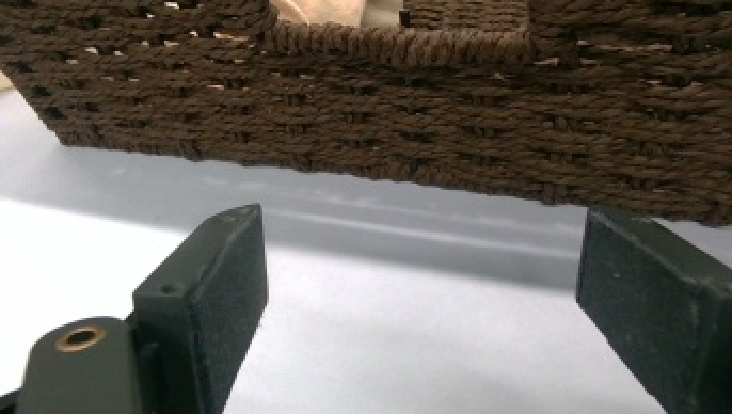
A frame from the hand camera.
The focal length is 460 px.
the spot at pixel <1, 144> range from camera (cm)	24.7
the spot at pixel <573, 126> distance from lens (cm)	14.5
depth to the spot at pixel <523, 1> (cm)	29.0
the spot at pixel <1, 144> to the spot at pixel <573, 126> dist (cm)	27.6
